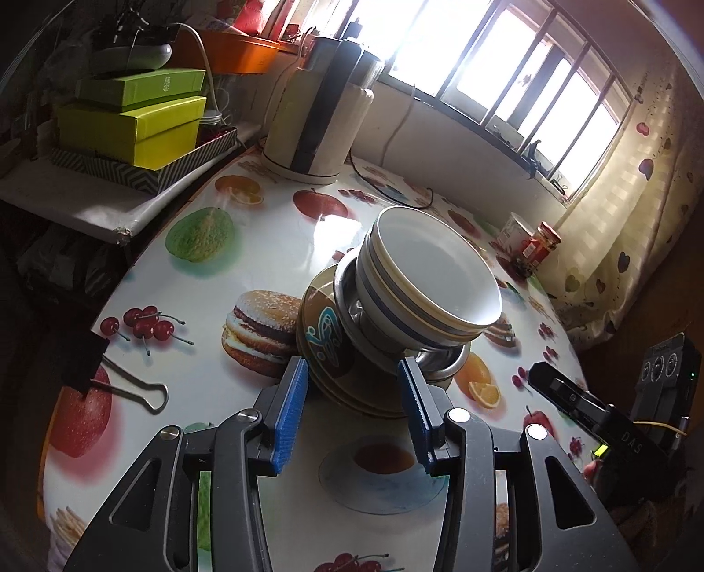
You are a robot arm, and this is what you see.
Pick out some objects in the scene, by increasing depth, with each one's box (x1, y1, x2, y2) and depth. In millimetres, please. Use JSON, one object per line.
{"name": "white striped bowl", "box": [356, 244, 482, 351], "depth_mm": 156}
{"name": "brown plate", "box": [296, 311, 400, 419], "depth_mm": 182}
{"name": "brown plate", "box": [299, 265, 405, 418], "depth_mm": 184}
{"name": "stainless steel bowl", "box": [333, 247, 470, 382], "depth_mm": 186}
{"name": "white striped bowl", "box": [360, 207, 502, 339], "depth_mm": 200}
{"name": "electric kettle", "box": [262, 37, 384, 184], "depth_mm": 263}
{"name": "glass jar", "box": [196, 109, 227, 147], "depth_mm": 352}
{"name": "white cup", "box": [497, 213, 534, 256], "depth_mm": 562}

